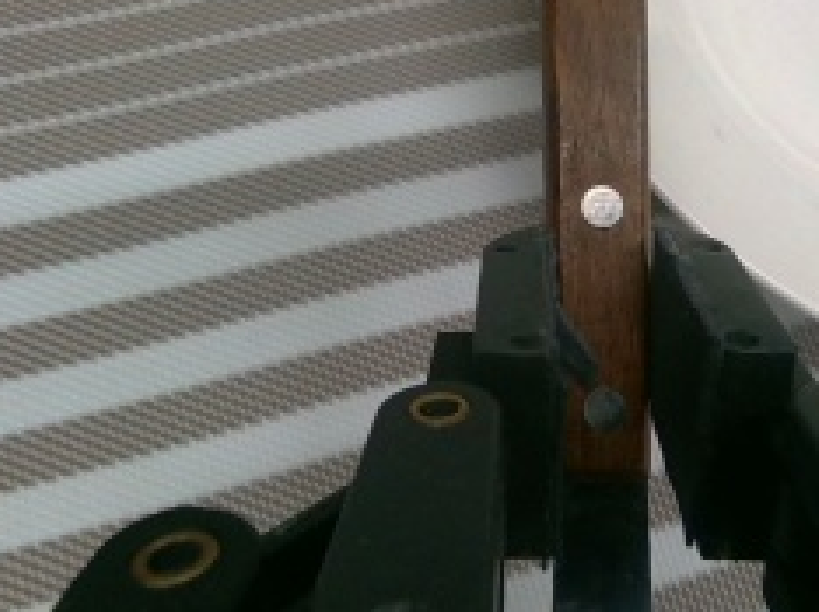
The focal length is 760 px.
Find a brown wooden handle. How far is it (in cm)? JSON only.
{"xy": [603, 299], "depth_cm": 9.5}
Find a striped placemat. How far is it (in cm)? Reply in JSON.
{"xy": [222, 50], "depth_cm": 18.3}
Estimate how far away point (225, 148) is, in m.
0.176
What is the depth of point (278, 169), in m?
0.176
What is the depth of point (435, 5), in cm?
19.3
